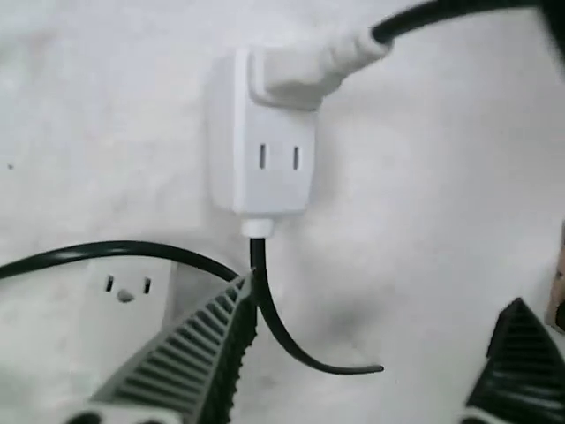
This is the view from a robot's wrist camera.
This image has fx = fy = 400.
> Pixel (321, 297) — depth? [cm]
The depth of pixel (321, 297) is 19.0 centimeters.
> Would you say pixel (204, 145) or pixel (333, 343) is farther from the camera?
In this photo, of pixel (204, 145) and pixel (333, 343), the more distant one is pixel (333, 343).
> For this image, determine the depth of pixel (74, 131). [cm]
The distance from the camera to pixel (74, 131) comes out to 13.6 centimeters.
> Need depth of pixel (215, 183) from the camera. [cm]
In this image, the depth of pixel (215, 183) is roughly 15.2 centimeters.
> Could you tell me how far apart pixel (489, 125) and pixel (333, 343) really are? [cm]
From pixel (489, 125) to pixel (333, 343) it is 12.5 centimeters.
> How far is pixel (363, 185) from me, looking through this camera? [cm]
The distance from the camera to pixel (363, 185) is 16.7 centimeters.
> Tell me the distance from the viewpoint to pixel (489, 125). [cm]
The scene depth at pixel (489, 125) is 16.5 centimeters.
